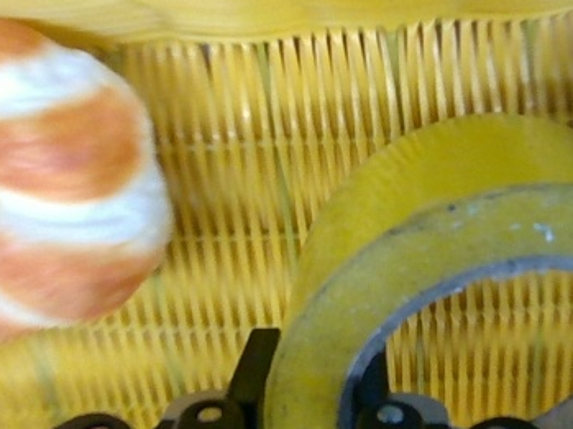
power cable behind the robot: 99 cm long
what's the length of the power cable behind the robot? 99 cm
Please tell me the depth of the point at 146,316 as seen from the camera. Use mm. 239
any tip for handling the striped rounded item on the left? Grip it gently around the sides, since it may be soft and squash easily.
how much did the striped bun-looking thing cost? can't tell from a photo
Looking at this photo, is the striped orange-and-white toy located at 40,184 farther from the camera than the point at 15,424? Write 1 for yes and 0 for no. 0
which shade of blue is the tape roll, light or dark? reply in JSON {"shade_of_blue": null, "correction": "the tape roll is yellow, not blue"}
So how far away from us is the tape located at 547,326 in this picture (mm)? 227
